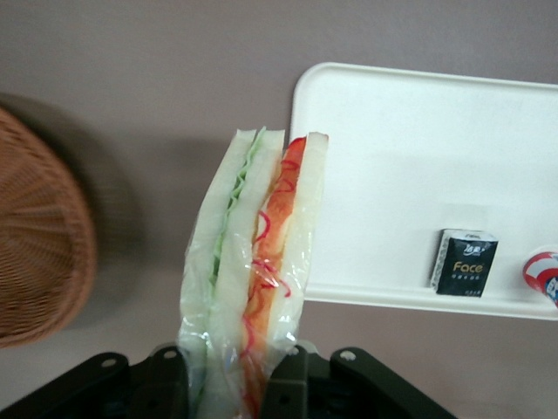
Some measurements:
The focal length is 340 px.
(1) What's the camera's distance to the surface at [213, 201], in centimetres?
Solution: about 14.3 centimetres
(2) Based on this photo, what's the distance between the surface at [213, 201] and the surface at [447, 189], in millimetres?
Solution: about 316 millimetres
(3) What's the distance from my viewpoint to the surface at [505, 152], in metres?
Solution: about 0.360 metres
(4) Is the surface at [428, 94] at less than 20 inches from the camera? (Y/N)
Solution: Y
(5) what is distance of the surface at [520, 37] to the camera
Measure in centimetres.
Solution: about 32.5 centimetres
